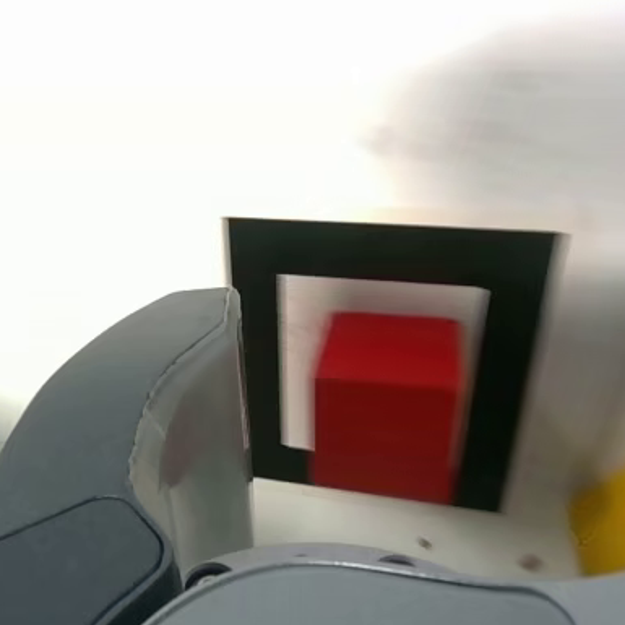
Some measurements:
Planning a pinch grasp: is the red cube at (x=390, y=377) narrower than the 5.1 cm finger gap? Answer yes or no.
yes
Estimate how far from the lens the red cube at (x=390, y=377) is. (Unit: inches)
About 6.6 in from the camera.
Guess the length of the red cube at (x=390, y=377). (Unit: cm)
It's 5.4 cm long.
